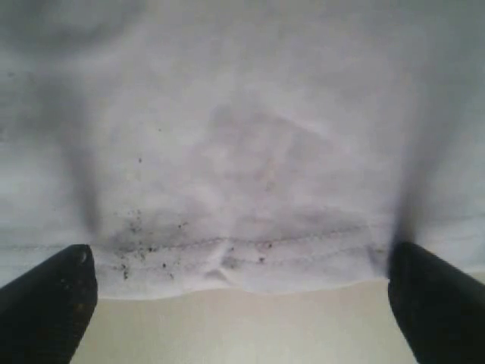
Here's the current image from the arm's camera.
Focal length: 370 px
Determine the axial distance between the fingertips and the hem at <242, 258>. In cm, please. Roughly is fine. Digits only. Answer: 1
